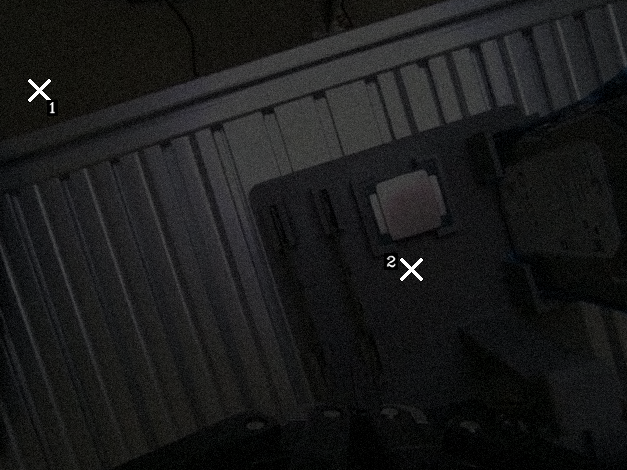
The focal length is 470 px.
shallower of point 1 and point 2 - point 2
